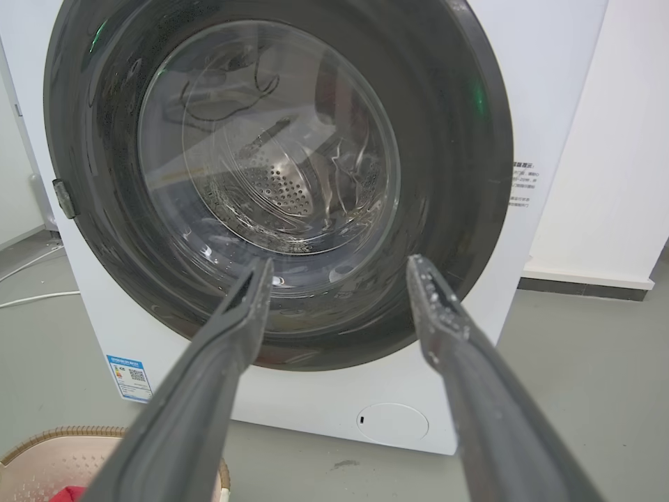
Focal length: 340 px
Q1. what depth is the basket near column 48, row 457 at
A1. approximately 44.9 cm

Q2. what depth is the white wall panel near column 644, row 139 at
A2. approximately 80.6 cm

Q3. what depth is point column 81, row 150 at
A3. approximately 37.6 cm

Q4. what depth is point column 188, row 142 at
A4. approximately 40.8 cm

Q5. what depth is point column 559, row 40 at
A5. approximately 29.0 cm

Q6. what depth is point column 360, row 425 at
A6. approximately 57.0 cm

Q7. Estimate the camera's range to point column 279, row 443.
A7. approximately 61.1 cm

